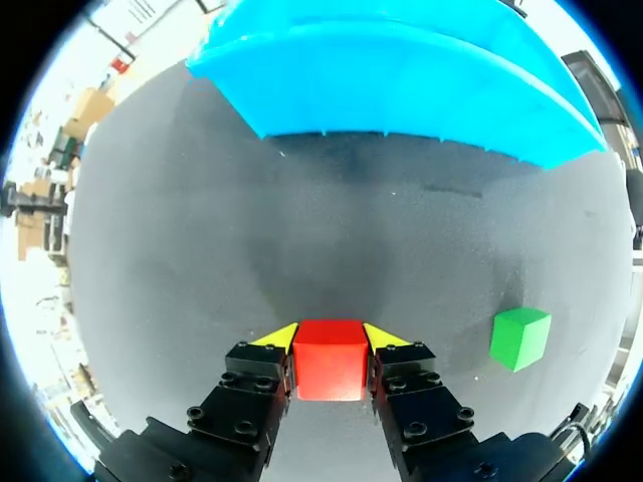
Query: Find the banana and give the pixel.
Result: no banana visible
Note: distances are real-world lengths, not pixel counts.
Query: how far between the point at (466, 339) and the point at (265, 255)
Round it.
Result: 13 centimetres
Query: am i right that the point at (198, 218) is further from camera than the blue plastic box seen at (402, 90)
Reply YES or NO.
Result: YES
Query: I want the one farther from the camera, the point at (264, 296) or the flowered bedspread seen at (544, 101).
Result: not found
